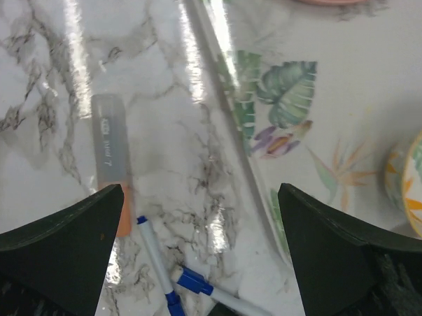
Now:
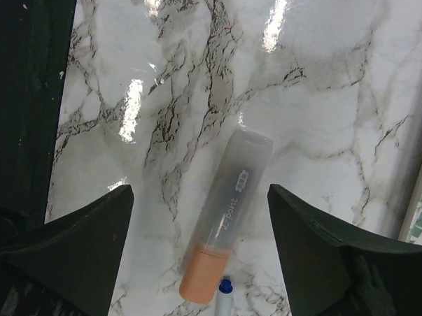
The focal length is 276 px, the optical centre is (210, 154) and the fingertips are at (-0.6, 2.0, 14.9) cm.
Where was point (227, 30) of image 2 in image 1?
[59, 43]
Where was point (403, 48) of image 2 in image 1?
[171, 13]
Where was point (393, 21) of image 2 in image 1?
[156, 2]
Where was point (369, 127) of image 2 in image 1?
[178, 65]
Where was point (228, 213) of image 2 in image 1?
[106, 152]
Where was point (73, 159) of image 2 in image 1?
out of view
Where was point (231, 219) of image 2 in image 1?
[111, 157]
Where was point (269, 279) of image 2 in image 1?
[174, 203]
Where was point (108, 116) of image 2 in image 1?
[2, 125]
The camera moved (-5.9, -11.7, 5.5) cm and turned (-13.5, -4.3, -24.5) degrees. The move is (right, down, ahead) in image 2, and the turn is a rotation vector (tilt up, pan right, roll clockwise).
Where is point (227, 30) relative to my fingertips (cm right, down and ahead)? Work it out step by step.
Match in image 1: (59, 43)
Lens distortion: small
Without the rotation = (59, 43) rotated by (13.5, 4.3, 24.5) degrees = (143, -94)
Disparity in y = -94 − 30 = -124 px
Pixels from centre = -94 − 154 = -248 px
Depth = (focal length × move down − pixels from centre × move ahead) / disparity = (276 × (-11.7) − (-248) × 5.5) / (-124) = (-3229.2 − (-1364)) / (-124) = -1865.2 / (-124) = 15.0 cm
Right of the camera = (x − centre x) × depth / focal length = (227 − 210) × 15.0 / 276 = 0.9 cm
Down from the camera = (y − centre y) × depth / focal length = (30 − 154) × 15.0 / 276 = -6.7 cm
From the fingertips = (right, down, depth) − fingertips = (0.9, -6.7, 15.0) − (-0.6, 2.0, 14.9) = (1.5, -8.7, 0.1) cm
Would closing now pinch that exact spot? no
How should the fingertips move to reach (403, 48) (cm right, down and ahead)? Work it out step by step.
Match in image 1: (171, 13)
Lens distortion: small
Without the rotation = (171, 13) rotated by (13.5, 4.3, 24.5) degrees = (274, -80)
Disparity in x = 274 − 403 = -129 px
Pixels from centre = 274 − 210 = 64 px
Depth = (focal length × move right − pixels from centre × move ahead) / disparity = (276 × (-5.9) − 64 × 5.5) / (-129) = (-1628.4 − 352) / (-129) = -1980.4 / (-129) = 15.4 cm
Right of the camera ≈ 11.0 cm
Down from the camera ≈ -6.0 cm
From the fingertips = (right, down, depth) − fingertips = (11.0, -6.0, 15.4) − (-0.6, 2.0, 14.9) = (11.6, -8.0, 0.5) cm
Would closing now pinch that exact spot? no
